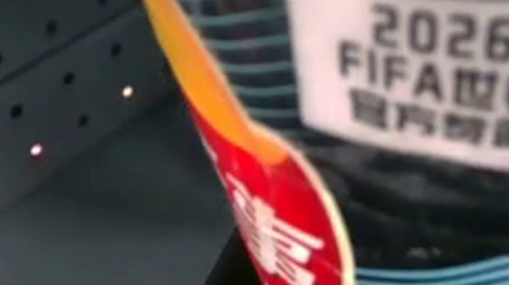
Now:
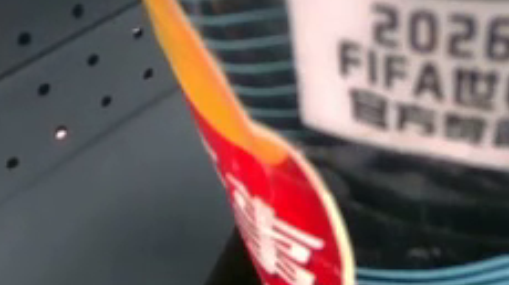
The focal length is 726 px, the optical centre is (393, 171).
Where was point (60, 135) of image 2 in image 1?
[36, 151]
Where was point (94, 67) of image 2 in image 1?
[69, 85]
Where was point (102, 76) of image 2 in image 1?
[79, 94]
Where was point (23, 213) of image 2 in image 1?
out of view
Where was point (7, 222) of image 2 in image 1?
out of view
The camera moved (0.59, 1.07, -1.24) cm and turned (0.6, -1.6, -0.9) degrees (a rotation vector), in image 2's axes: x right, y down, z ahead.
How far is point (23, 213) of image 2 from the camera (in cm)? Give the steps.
Same point in image 1: out of view, so can't triangulate
Estimated depth ≈ 32.2 cm
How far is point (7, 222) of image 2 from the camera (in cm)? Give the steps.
Same point in image 1: out of view, so can't triangulate
Estimated depth ≈ 31.8 cm
